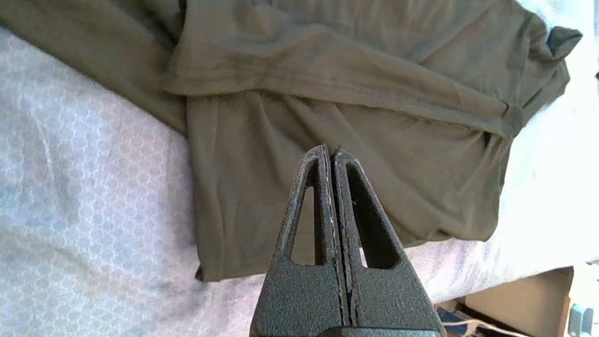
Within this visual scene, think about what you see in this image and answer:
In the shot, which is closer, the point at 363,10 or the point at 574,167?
the point at 363,10

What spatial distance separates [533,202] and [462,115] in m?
0.33

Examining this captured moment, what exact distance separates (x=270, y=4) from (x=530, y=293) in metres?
1.40

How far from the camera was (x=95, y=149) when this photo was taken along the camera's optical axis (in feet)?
0.70

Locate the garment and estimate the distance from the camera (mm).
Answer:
(330, 78), 287 mm

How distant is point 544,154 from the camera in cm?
62.7

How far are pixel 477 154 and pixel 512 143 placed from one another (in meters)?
0.12

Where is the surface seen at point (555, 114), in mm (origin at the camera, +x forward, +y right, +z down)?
(631, 455, -97)

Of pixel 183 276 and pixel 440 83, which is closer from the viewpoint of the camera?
pixel 183 276

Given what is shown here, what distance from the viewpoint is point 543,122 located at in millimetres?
600

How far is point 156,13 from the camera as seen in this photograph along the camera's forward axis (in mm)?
212

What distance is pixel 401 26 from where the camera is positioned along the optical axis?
13.86 inches

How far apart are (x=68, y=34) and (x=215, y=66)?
7.8 cm

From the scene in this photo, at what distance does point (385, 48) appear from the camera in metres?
0.34

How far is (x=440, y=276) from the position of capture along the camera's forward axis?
1.602 ft

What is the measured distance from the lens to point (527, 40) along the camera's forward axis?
0.50 m

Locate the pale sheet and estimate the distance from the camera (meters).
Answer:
[58, 187], 0.204 meters

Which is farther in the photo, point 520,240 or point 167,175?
point 520,240

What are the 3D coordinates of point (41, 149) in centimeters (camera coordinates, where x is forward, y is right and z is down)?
(19.7, -14.6, -1.0)
